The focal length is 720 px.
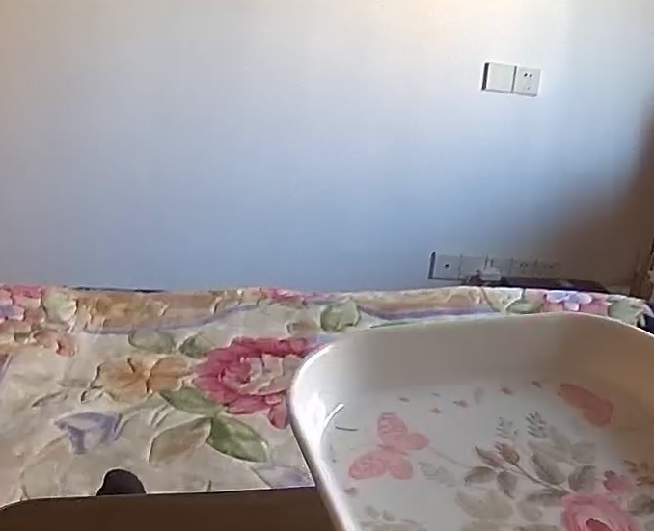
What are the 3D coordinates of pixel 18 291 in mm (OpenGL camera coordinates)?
(-586, -26, -1280)

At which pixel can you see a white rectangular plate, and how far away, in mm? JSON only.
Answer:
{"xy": [531, 488], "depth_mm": 189}

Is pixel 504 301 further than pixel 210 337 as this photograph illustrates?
Yes

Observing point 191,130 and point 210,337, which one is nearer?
point 210,337

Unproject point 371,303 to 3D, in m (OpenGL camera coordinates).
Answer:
(0.085, -0.072, -1.364)

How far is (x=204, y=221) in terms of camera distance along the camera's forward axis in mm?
2026

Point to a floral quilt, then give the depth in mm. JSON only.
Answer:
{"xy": [127, 384], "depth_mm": 1023}

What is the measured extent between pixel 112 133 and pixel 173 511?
1.693 meters

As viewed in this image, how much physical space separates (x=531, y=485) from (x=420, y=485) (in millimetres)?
33

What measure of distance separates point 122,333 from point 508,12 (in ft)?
4.631

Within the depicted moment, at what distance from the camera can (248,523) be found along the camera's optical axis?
0.369 meters

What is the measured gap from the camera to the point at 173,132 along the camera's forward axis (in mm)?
1936

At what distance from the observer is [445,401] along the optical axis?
218 mm

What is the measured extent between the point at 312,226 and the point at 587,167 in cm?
85.9

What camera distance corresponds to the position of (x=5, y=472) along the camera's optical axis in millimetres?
774

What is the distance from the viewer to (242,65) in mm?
1907

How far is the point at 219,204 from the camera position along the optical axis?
201.6cm

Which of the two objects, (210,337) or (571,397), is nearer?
(571,397)

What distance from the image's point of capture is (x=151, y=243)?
2.022 meters
